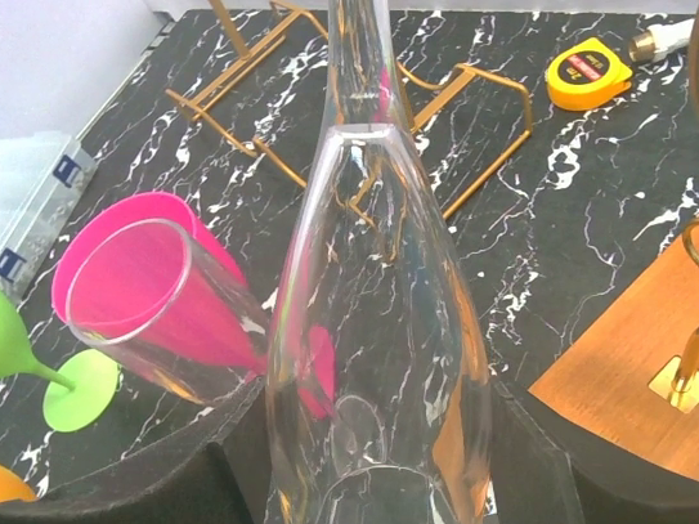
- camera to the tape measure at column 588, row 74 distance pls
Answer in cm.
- 43.9 centimetres.
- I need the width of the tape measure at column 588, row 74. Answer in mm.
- 60 millimetres.
